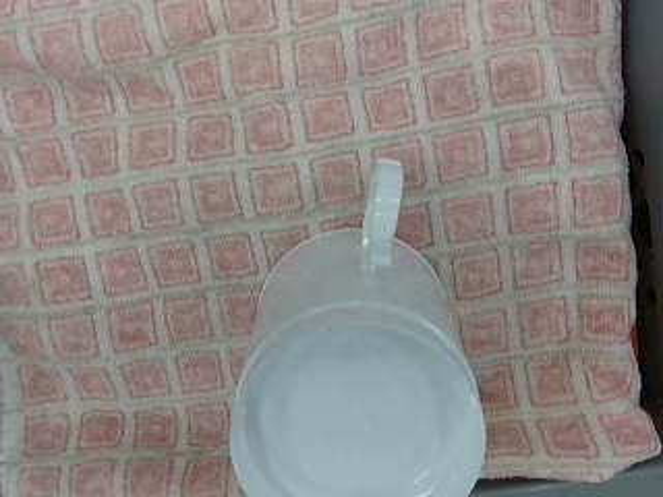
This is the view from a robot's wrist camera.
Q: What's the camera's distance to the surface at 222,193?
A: 22.7 cm
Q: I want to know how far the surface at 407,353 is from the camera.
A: 16.5 cm
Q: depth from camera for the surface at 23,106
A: 23.7 cm
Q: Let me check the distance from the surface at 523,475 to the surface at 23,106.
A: 22.6 cm
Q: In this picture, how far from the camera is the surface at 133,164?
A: 23.3 cm
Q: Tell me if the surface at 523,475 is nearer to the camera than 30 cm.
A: Yes
